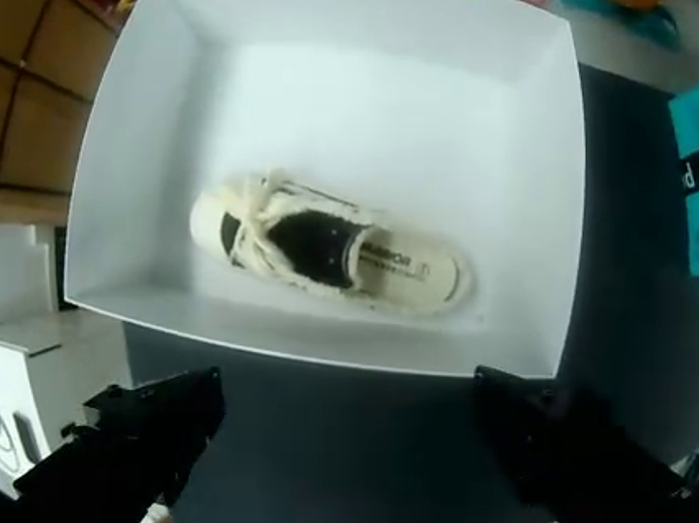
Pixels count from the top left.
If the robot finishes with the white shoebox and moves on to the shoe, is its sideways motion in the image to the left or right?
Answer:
left
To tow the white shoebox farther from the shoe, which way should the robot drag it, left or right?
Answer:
right
